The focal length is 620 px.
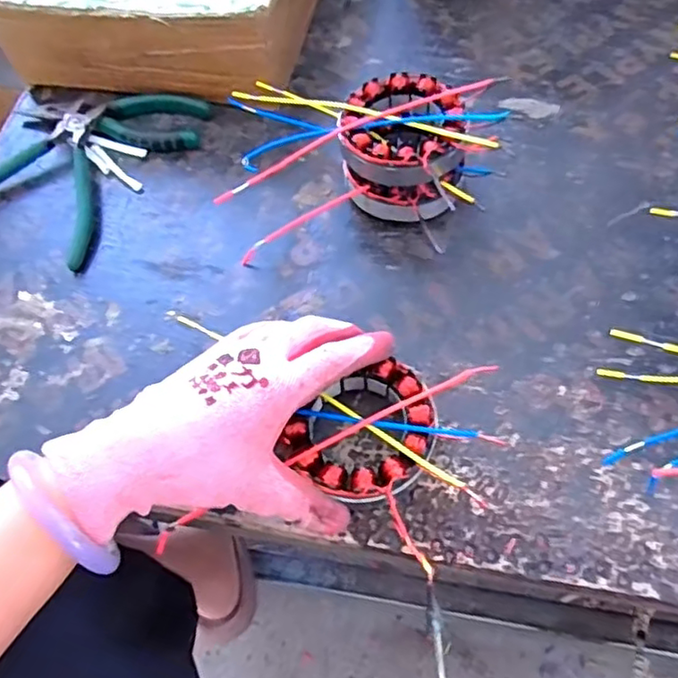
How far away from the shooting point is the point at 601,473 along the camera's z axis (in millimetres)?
355

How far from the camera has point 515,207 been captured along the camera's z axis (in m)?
0.449

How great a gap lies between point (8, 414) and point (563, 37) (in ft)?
1.750

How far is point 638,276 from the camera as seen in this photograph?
418mm

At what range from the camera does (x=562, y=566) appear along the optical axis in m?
0.333

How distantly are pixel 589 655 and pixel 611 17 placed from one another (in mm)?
732

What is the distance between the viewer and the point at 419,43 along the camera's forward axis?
54.1 cm

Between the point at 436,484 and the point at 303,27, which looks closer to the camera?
the point at 436,484

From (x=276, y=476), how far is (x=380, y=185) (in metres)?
0.217

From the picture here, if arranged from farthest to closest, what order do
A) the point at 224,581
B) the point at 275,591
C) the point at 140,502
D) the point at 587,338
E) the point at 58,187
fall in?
the point at 275,591, the point at 224,581, the point at 58,187, the point at 587,338, the point at 140,502

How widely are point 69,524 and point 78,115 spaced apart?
0.344m

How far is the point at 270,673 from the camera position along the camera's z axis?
32.77 inches

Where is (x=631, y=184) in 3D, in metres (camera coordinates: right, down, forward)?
(0.214, -0.113, 0.448)

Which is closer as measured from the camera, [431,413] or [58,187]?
[431,413]

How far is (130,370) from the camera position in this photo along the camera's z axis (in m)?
0.403

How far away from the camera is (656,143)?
18.38 inches

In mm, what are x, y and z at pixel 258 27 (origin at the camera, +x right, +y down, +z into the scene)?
(-58, -226, 443)

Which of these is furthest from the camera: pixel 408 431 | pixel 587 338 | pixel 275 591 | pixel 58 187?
pixel 275 591

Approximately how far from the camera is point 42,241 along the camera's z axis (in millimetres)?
456

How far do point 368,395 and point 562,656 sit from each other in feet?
1.979

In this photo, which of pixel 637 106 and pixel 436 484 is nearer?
pixel 436 484

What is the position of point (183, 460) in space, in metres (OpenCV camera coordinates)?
(-0.070, 0.054, 0.285)

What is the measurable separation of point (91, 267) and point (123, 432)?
0.205m
